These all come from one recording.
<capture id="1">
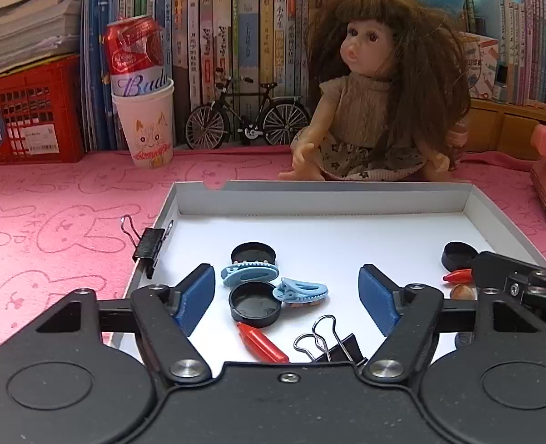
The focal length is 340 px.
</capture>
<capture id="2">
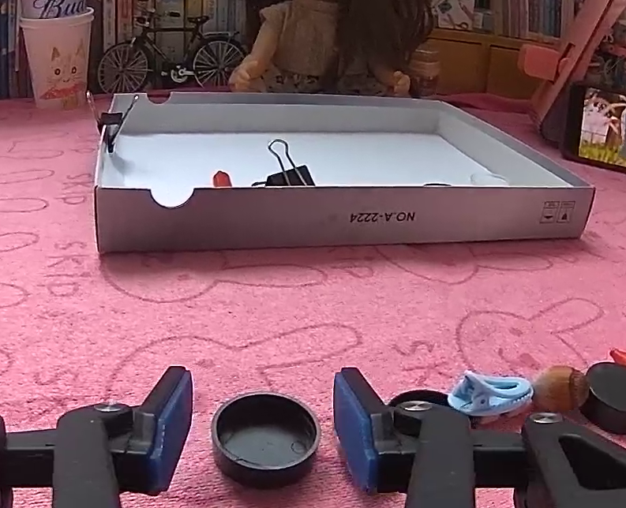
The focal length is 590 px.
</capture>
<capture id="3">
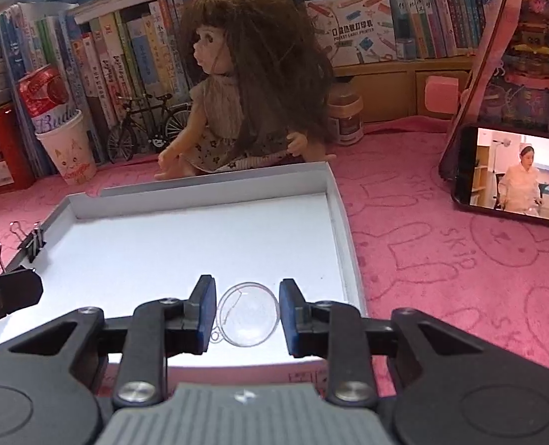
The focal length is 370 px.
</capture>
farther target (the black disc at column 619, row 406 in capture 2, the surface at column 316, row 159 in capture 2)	surface at column 316, row 159 in capture 2
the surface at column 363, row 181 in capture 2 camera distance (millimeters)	415
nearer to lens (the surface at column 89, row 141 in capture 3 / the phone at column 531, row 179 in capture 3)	phone at column 531, row 179 in capture 3
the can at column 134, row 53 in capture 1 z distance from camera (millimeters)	313
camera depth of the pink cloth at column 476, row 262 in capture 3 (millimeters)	263
